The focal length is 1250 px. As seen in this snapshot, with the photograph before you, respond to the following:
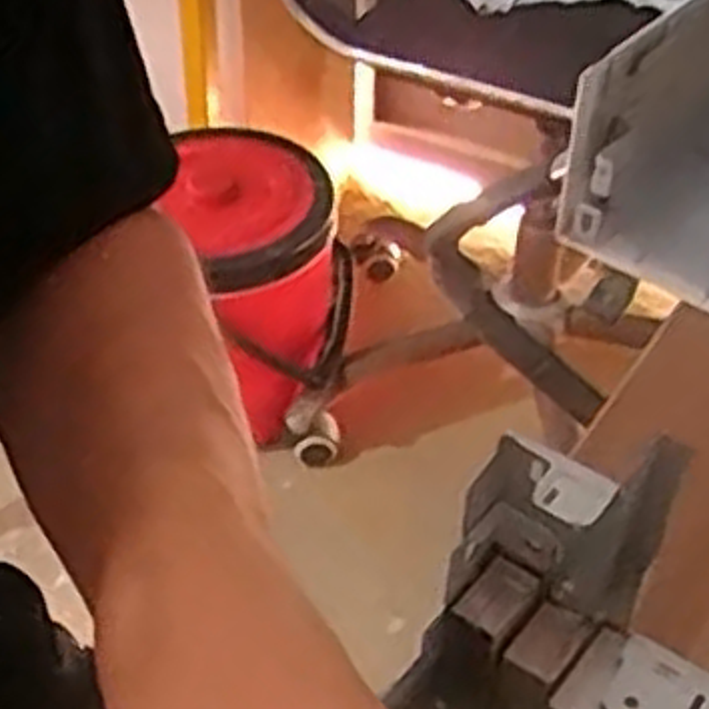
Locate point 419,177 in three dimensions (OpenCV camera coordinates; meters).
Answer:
(0.079, -0.216, 1.574)

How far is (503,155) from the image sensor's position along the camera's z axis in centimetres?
147.9

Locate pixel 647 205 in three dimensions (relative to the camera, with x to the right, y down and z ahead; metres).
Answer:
(0.108, -0.054, 0.477)

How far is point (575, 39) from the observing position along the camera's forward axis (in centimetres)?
100.3

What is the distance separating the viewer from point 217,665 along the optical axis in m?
0.19

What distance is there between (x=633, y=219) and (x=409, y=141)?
110.1cm

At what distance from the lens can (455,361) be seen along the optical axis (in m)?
1.38

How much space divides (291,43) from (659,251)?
1.19 metres

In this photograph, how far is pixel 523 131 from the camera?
1445 millimetres

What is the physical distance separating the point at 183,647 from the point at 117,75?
0.19m

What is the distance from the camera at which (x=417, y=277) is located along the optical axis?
1.48 metres

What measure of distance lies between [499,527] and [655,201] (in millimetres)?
216

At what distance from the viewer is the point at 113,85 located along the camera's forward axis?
1.103ft

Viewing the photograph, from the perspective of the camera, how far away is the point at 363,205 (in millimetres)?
1517

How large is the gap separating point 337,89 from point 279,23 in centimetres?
11.0

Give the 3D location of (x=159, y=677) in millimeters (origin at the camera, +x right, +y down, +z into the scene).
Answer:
(-31, 51, 192)

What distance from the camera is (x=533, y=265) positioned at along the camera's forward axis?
4.201ft
